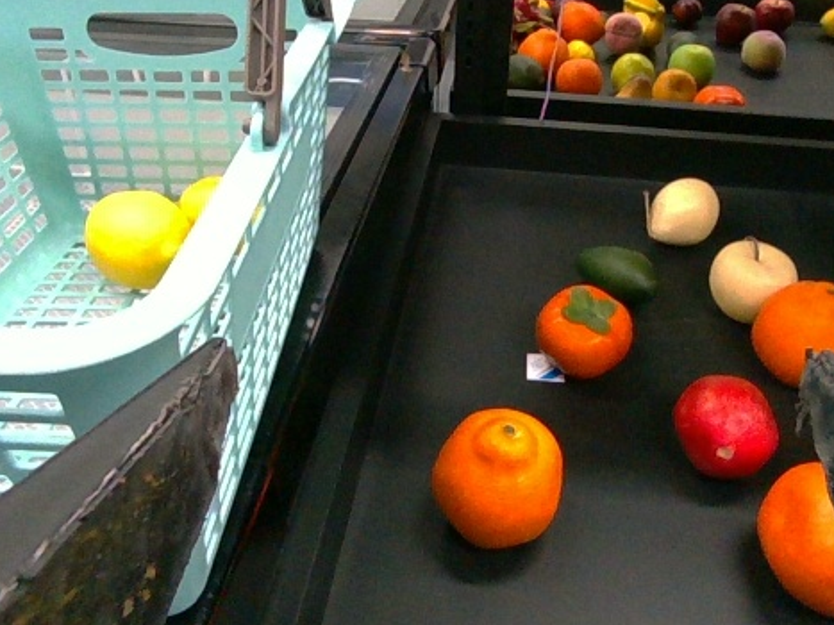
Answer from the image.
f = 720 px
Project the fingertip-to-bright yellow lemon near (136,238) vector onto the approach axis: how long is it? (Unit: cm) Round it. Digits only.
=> 31
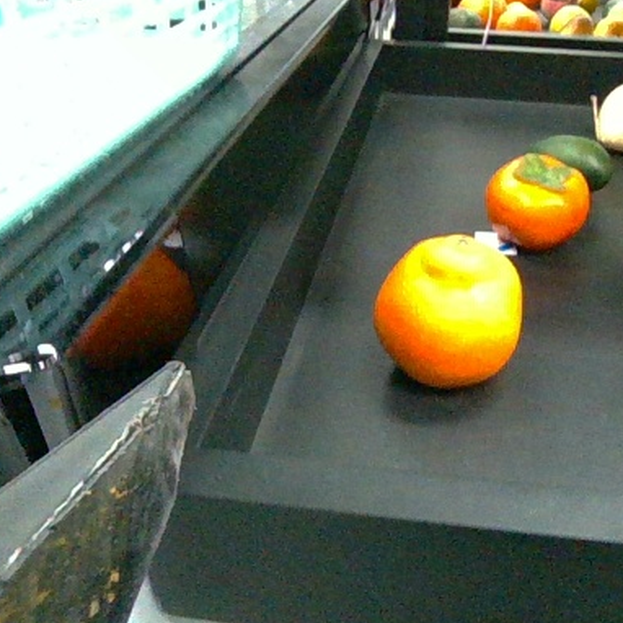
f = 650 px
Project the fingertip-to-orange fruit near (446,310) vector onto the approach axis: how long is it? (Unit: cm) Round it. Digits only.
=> 24
